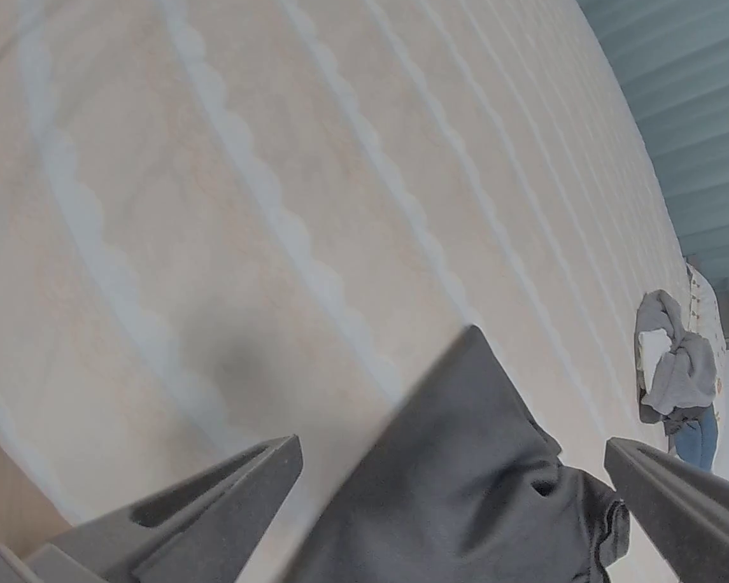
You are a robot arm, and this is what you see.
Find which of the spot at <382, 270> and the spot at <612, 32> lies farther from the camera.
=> The spot at <612, 32>
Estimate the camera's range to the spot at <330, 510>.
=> 14.0 cm
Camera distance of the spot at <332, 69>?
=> 18.7 cm
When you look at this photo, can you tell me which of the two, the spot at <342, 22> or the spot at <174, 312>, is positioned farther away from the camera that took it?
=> The spot at <342, 22>
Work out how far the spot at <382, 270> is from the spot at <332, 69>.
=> 13.1 cm
